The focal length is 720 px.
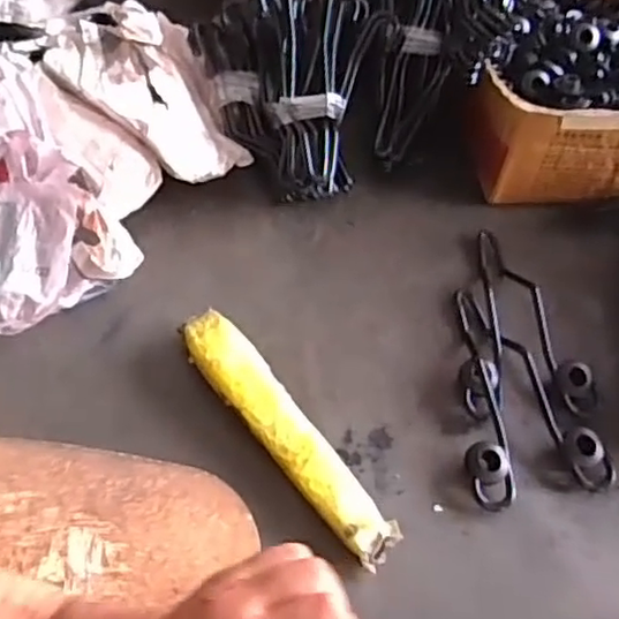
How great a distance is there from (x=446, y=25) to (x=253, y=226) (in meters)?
0.284

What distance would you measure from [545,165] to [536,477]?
30.8 centimetres

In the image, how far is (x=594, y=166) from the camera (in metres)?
0.743

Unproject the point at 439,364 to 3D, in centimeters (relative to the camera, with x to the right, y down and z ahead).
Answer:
(11.7, 4.9, 67.0)

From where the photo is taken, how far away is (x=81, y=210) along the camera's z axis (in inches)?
24.58

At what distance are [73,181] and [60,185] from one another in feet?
0.039

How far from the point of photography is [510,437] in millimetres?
656

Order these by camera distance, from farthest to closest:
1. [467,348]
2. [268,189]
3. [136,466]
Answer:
[268,189], [467,348], [136,466]

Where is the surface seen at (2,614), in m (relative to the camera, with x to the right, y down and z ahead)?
(-0.182, 0.180, 0.437)

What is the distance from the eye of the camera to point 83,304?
0.669m

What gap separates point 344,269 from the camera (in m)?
0.716

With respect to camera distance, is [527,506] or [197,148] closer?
[527,506]

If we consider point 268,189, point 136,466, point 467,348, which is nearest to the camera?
point 136,466

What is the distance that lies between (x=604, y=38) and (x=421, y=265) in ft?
1.153

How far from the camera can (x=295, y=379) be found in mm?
643

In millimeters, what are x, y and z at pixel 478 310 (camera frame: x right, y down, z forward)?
(159, 0, 695)

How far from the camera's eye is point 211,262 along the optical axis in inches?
27.77

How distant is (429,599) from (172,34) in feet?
1.946

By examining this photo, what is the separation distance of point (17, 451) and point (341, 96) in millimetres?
452

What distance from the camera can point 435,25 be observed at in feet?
2.442

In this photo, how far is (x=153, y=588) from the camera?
0.527m

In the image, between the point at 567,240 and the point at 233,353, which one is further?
the point at 567,240

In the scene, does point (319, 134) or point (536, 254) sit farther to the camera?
point (536, 254)
